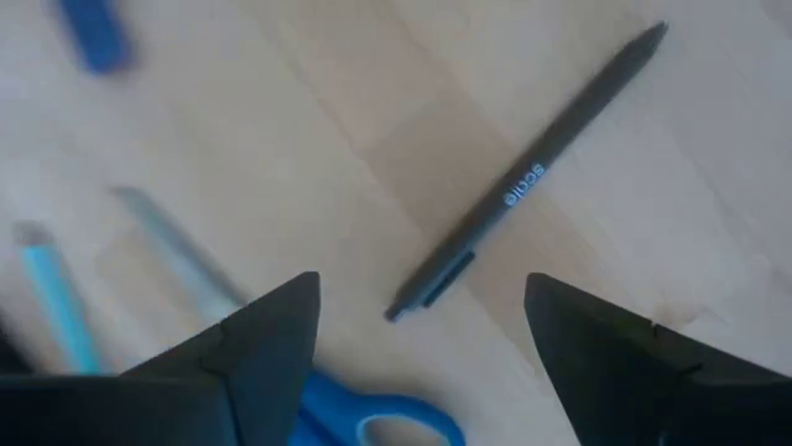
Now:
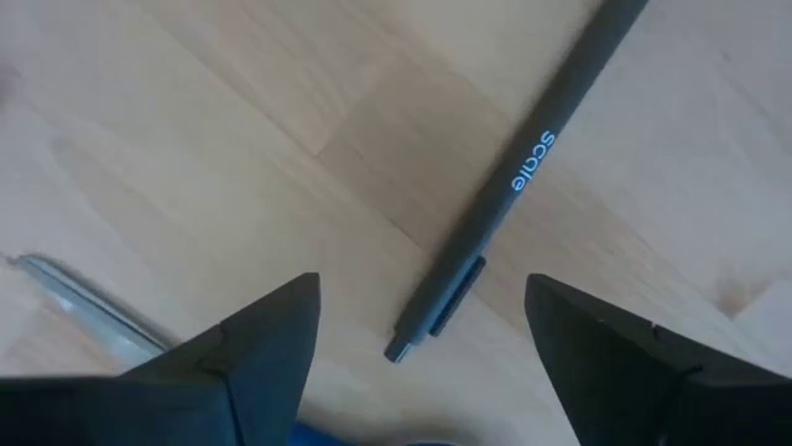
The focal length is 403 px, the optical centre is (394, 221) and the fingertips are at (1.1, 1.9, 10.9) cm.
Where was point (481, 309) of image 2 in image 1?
[465, 294]
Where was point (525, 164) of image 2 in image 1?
[518, 185]
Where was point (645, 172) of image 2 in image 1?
[612, 211]
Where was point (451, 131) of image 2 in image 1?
[467, 151]
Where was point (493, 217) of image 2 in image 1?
[485, 222]
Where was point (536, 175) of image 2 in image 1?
[526, 196]
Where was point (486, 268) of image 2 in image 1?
[474, 262]
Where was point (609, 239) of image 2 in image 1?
[576, 258]
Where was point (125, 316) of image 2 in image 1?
[187, 243]
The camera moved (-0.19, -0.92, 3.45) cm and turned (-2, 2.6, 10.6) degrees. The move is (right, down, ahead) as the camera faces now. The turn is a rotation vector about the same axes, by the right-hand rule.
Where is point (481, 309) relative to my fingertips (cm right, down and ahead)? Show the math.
Same point in image 1: (465, 294)
Lens distortion: small
Without the rotation = (465, 294) rotated by (2, -2.6, -10.6) degrees = (457, 267)
Disparity in y = 267 − 309 = -42 px
Pixels from centre = 267 − 221 = 46 px
Depth = (focal length × move down − pixels from centre × move ahead) / disparity = (403 × (-0.92) − 46 × 3.45) / (-42) = (-370.76 − 158.7) / (-42) = -529.46 / (-42) = 12.6 cm
Right of the camera = (x − centre x) × depth / focal length = (481 − 394) × 12.6 / 403 = 2.7 cm
Down from the camera = (y − centre y) × depth / focal length = (309 − 221) × 12.6 / 403 = 2.8 cm
Offset = (right, down, depth) − fingertips = (2.7, 2.8, 12.6) − (1.1, 1.9, 10.9) = (1.6, 0.9, 1.7) cm
Between the fingers? maybe
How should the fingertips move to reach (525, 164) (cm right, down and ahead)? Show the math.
Same point in image 1: (518, 185)
Lens distortion: small
Without the rotation = (518, 185) rotated by (2, -2.6, -10.6) degrees = (489, 151)
Disparity in x = 489 − 525 = -36 px
Pixels from centre = 489 − 394 = 95 px
Depth = (focal length × move right − pixels from centre × move ahead) / disparity = (403 × (-0.19) − 95 × 3.45) / (-36) = (-76.57 − 327.75) / (-36) = -404.32 / (-36) = 11.2 cm
Right of the camera = (x − centre x) × depth / focal length = (525 − 394) × 11.2 / 403 = 3.6 cm
Down from the camera = (y − centre y) × depth / focal length = (164 − 221) × 11.2 / 403 = -1.6 cm
Offset = (right, down, depth) − fingertips = (3.6, -1.6, 11.2) − (1.1, 1.9, 10.9) = (2.5, -3.5, 0.3) cm
Between the fingers? no
